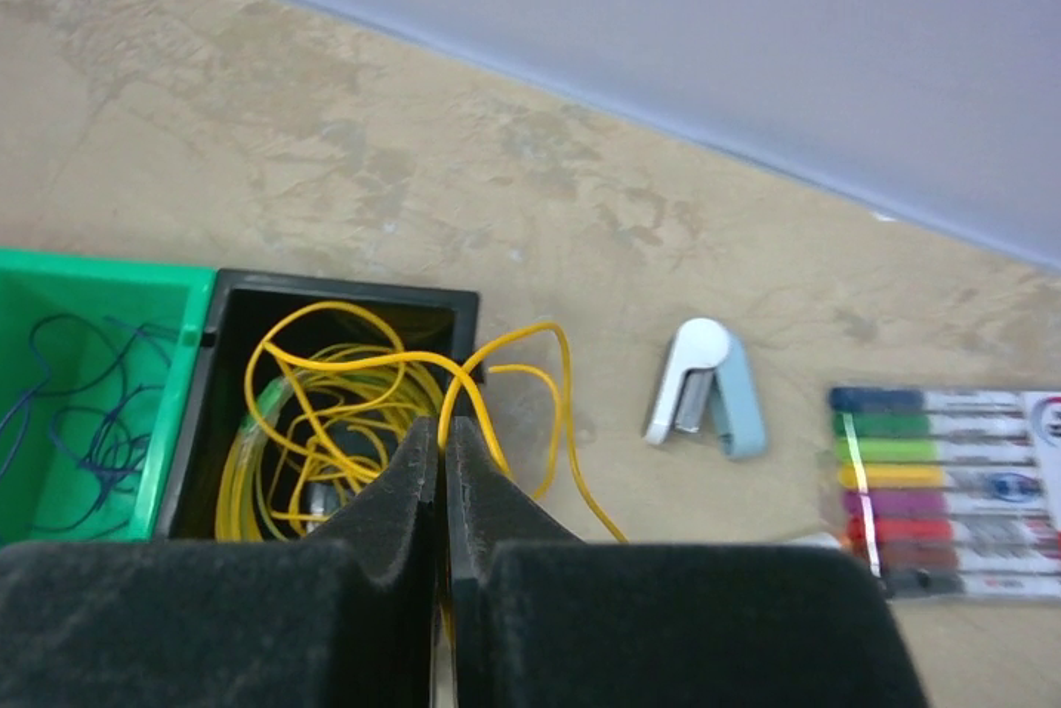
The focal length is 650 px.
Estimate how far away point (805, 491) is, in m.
0.314
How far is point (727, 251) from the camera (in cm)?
35.5
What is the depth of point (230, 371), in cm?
28.9
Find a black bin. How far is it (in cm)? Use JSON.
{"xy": [429, 314], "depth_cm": 28.3}
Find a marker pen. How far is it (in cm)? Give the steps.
Position in the image: (878, 400)
Opposite edges: (829, 399), (1020, 399)
Span in the image = 1020 - 829 = 191 px
Real span ≈ 8.7 cm
Depth = focal length × real span / span in the image = 650 × 8.7 / 191 = 29.6 cm
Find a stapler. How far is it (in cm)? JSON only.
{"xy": [705, 368], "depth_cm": 31.1}
